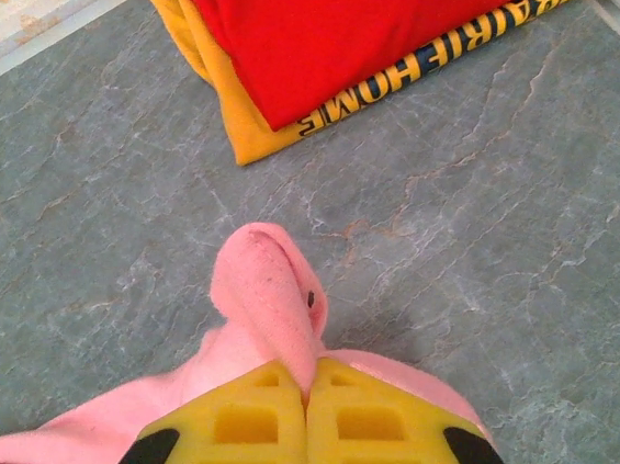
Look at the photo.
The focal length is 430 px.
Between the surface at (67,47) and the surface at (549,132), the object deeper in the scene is the surface at (67,47).
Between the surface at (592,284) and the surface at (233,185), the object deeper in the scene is the surface at (233,185).
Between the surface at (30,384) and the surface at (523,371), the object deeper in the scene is the surface at (30,384).
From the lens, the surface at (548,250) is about 24.0 cm away.
